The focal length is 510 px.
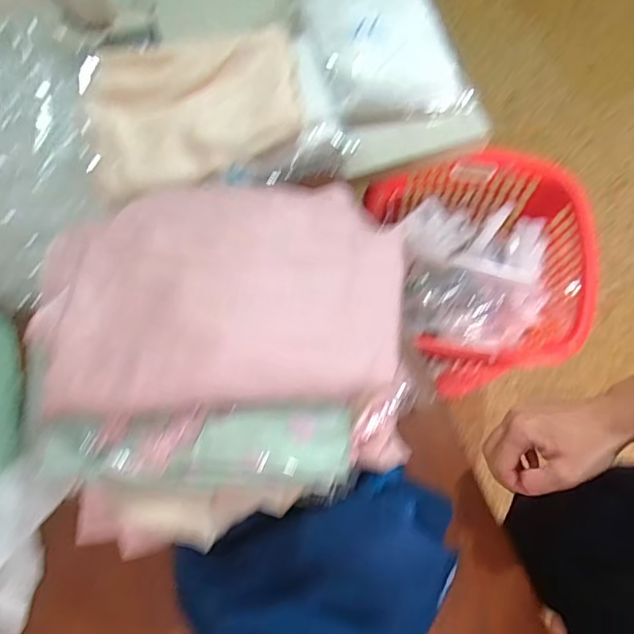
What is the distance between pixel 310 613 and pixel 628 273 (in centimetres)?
145.4

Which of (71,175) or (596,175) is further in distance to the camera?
(596,175)

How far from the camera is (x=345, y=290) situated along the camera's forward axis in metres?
0.436

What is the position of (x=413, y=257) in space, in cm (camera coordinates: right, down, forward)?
(19.5, -11.9, 102.2)

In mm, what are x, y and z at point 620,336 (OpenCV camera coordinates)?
(849, 55, 1421)

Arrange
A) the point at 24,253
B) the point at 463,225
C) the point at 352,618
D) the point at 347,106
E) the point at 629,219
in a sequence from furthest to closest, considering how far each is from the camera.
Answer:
the point at 629,219 > the point at 463,225 > the point at 347,106 > the point at 24,253 > the point at 352,618

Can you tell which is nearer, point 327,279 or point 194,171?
point 327,279

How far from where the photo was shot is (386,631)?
1.617 ft

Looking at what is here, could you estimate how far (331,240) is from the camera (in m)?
0.454

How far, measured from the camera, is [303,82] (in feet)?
2.342

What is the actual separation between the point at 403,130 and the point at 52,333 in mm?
582

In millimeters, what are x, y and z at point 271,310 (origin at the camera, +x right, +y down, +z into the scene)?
(-37, -5, 419)

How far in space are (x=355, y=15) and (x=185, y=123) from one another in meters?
0.335

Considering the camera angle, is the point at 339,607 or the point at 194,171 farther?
the point at 194,171

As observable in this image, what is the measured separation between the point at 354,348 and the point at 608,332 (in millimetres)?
1292

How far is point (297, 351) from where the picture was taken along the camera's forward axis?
0.403m

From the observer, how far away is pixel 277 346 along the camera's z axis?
0.403 metres

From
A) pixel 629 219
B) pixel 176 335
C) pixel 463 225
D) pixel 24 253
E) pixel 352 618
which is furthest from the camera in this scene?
pixel 629 219

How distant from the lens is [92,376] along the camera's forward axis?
396mm

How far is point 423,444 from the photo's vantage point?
1.857 feet

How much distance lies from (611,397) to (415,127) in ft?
1.627

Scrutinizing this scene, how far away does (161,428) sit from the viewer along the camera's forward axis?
0.400 meters

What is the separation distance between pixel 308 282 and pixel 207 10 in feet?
2.510
